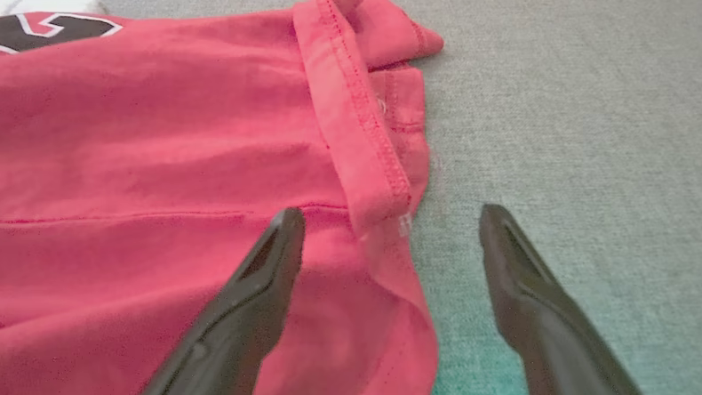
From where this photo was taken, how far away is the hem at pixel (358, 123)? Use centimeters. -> 13.3
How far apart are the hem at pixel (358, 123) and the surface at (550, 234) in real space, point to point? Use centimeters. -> 7.4
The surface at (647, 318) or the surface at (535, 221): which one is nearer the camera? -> surface at (647, 318)
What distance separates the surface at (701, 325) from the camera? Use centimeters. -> 12.2
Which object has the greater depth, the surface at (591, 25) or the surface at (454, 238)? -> surface at (591, 25)
